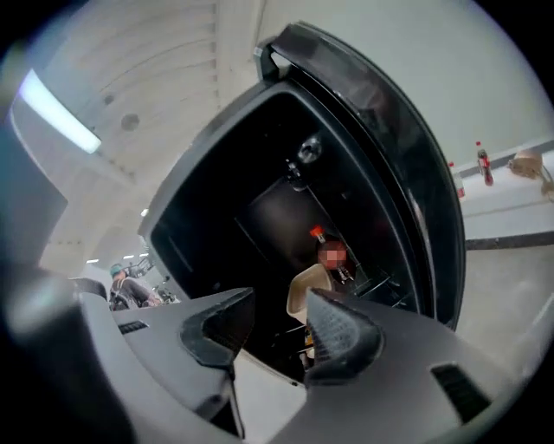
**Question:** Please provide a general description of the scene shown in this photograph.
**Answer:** The photograph is a wide-angle view of a robotic gripper positioned in front of an open black container with several objects inside. A pale surface with bottles on it is visible to the right, and a person can be seen in the background to the left. The surroundings appear to be an indoor space with pale walls and bright ceiling lights.

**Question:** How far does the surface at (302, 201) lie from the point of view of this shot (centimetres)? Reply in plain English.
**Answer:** It's 45.9 cm away.

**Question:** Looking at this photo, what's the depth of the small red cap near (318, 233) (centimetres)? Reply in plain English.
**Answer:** About 29.7 cm from the camera.

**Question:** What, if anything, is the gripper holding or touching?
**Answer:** Nothing, as far as can be seen.

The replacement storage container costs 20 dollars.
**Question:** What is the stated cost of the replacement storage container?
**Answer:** The stated cost is 20 dollars.

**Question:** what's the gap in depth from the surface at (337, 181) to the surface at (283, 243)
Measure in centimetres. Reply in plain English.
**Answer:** The surface at (283, 243) sits 29.3 cm further back.

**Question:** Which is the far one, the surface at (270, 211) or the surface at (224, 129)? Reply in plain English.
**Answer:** The surface at (270, 211) is the more distant one.

